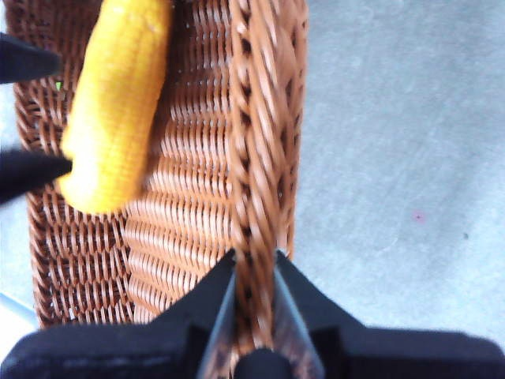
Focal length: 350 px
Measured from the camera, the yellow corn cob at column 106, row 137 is 19.4 centimetres away.
